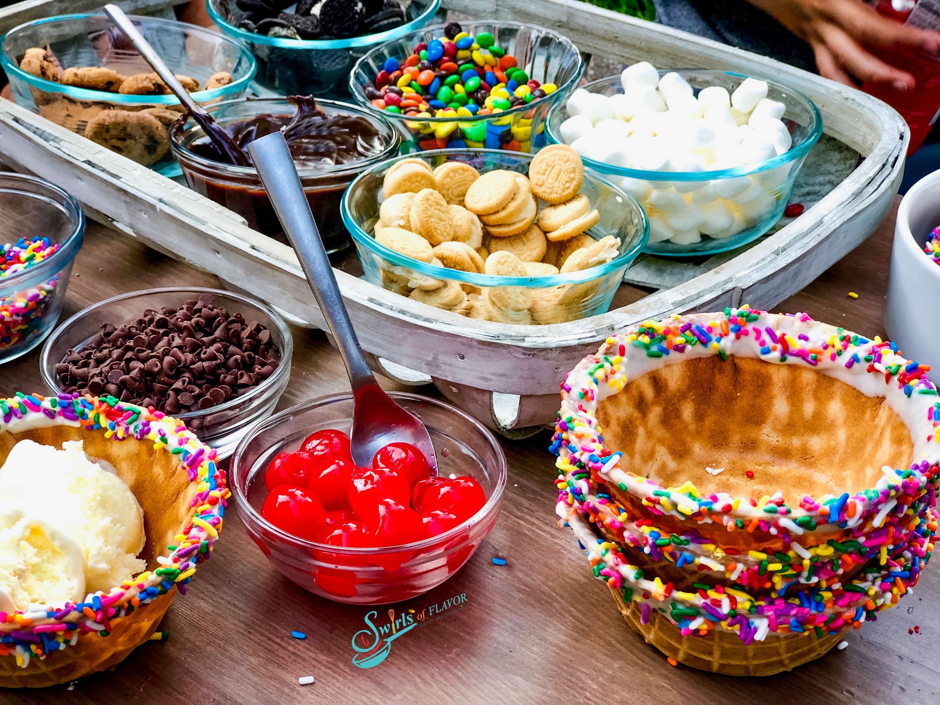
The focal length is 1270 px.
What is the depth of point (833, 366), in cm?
49.1
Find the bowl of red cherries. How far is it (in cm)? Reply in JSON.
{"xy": [368, 503], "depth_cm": 49.5}
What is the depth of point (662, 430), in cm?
51.3
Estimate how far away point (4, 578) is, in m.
0.448
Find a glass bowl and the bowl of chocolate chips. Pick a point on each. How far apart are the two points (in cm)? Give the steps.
Glass bowl: pixel (542, 288), depth ≈ 56.6 cm
Bowl of chocolate chips: pixel (178, 358), depth ≈ 57.1 cm
Difference in the image plane ≈ 16.6 cm
Depth difference = 57.1 - 56.6 = 0.5 cm
Total distance = sqrt(difference in the image plane^2 + depth difference^2) = sqrt(16.6^2 + 0.5^2) = 16.6 cm
